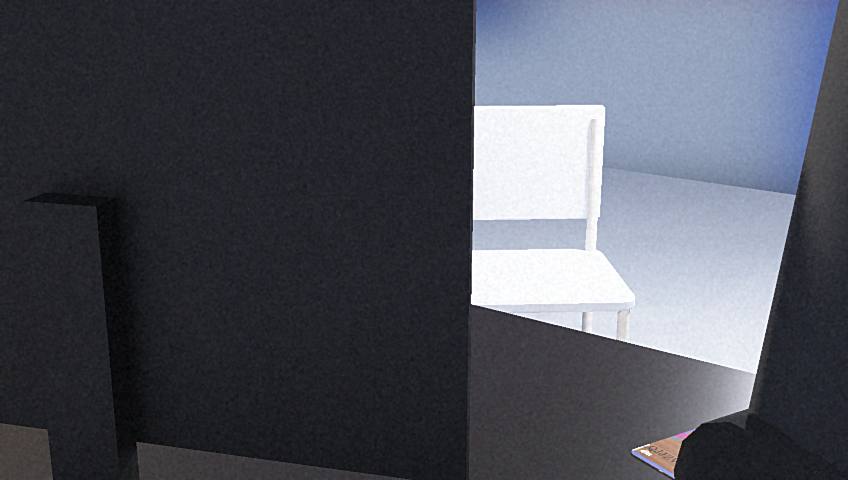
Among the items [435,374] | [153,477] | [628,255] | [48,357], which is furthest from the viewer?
[628,255]

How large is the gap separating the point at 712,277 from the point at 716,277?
0.02 metres

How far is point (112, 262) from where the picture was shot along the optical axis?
0.71 meters

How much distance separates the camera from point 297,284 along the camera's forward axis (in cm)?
69.7

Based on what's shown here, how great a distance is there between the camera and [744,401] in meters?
1.06

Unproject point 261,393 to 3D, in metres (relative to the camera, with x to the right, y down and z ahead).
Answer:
(-0.112, 0.106, 0.727)

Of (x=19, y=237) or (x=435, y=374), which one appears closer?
(x=435, y=374)

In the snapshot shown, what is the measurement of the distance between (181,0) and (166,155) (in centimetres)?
10.2

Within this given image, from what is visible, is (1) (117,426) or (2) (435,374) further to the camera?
(1) (117,426)

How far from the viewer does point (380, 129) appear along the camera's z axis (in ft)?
2.14

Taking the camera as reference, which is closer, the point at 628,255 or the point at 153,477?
the point at 153,477

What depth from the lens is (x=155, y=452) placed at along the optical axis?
0.95 m

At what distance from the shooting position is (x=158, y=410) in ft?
2.47

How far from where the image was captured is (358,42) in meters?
0.64

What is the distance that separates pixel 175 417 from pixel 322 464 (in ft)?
0.37

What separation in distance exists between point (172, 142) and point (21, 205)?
13.0 cm

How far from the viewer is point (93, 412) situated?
28.98 inches

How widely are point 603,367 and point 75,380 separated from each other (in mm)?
601

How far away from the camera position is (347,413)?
713 mm

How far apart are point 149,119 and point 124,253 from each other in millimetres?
98

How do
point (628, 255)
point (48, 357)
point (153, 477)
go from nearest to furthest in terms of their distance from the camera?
point (48, 357)
point (153, 477)
point (628, 255)

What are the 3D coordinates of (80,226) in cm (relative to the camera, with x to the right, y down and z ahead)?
(-22.7, -0.9, 69.7)

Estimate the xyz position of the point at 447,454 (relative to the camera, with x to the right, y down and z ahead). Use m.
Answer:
(0.016, 0.143, 0.702)
